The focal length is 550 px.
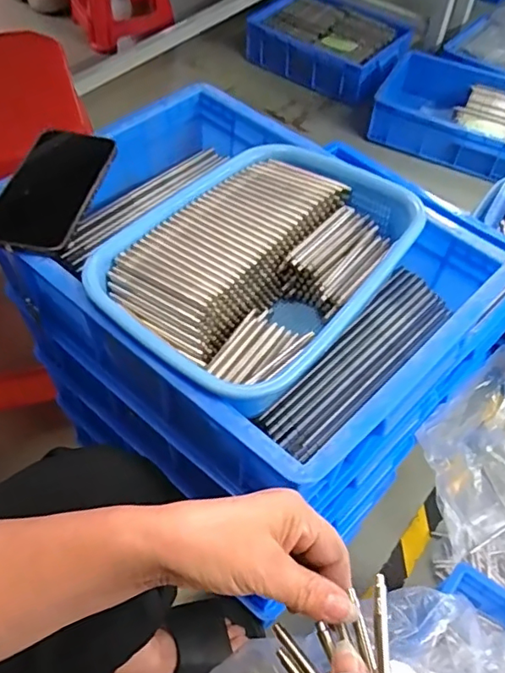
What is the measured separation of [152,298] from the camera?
46.2 centimetres

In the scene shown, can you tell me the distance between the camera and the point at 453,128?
4.820 ft

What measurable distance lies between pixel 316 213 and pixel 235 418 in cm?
24.6

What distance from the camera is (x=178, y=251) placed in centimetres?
49.2

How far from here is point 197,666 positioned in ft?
2.076

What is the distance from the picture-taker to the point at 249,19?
5.717ft

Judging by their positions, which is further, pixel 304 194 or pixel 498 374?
pixel 498 374

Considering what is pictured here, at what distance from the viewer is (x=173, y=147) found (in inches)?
25.86

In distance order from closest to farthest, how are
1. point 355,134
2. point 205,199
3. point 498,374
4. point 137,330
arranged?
point 137,330, point 205,199, point 498,374, point 355,134

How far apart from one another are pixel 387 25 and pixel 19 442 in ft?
5.126

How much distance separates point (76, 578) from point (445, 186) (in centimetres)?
144.3

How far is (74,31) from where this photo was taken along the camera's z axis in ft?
5.965

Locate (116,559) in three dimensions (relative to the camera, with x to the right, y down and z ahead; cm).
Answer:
(-7.6, 12.4, 28.8)

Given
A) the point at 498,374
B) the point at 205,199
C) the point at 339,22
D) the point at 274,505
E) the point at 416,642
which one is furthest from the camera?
the point at 339,22

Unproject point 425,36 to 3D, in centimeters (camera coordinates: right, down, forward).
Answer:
(49.1, -83.4, 172.1)

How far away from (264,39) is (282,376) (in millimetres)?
1578

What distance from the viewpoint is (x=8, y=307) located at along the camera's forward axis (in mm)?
1132

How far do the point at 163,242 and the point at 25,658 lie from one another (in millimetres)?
345

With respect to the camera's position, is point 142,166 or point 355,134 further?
point 355,134

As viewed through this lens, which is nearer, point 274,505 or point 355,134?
point 274,505

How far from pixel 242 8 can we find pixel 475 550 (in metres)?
1.609

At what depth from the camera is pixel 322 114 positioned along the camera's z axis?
5.467 feet

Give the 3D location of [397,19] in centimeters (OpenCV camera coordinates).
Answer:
(41.4, -88.9, 173.8)
